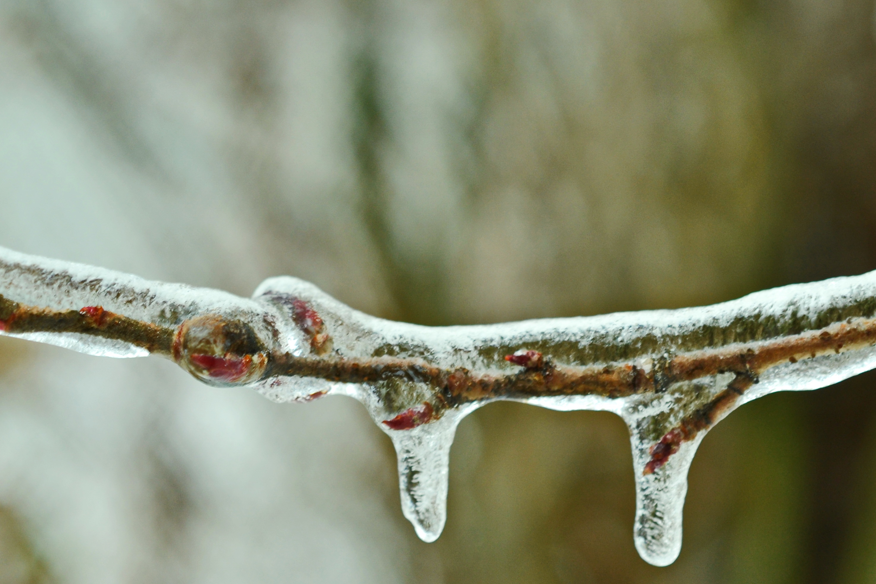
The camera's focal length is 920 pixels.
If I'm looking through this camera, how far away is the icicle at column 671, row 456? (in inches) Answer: 2.9 inches.
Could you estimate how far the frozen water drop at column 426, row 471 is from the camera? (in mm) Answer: 75 millimeters, roughly.
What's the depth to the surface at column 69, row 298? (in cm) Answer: Roughly 6.0 centimeters.
